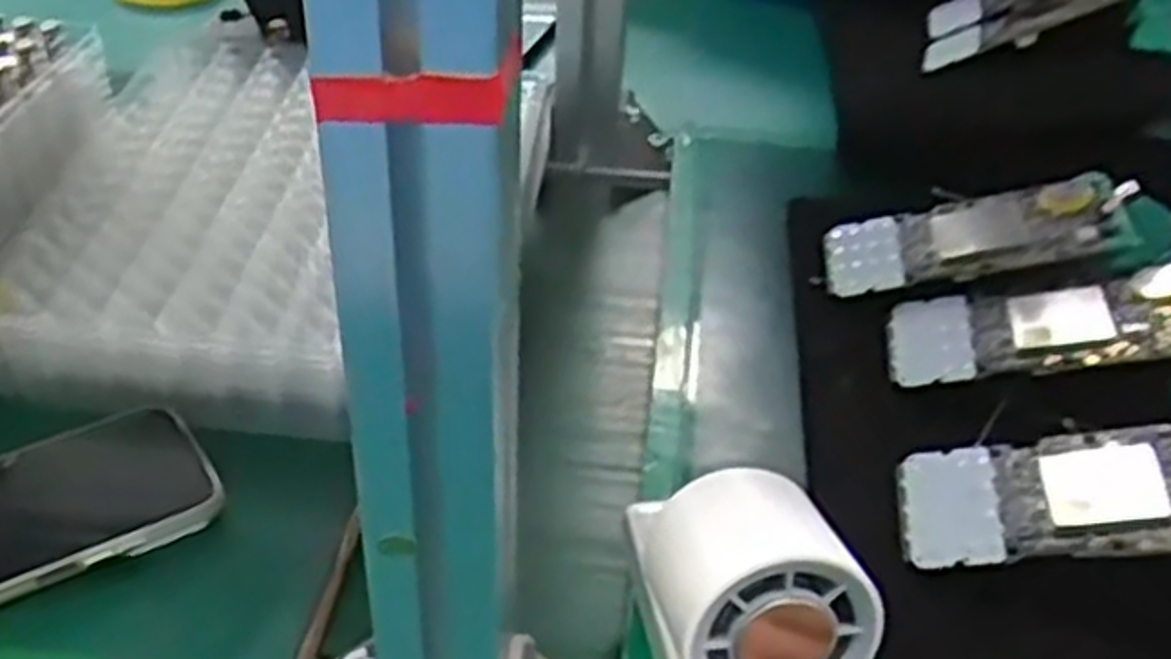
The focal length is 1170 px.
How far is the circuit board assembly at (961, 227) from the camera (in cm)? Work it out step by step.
Edges: (823, 261), (1131, 196)
True size: about 15.8 cm
Size in pixels = sqrt((1131 - 823)^2 + (261 - 196)^2) = 315 px
Depth = focal length * true size / size in pixels = 1170 * 15.8 / 315 = 58.7 cm
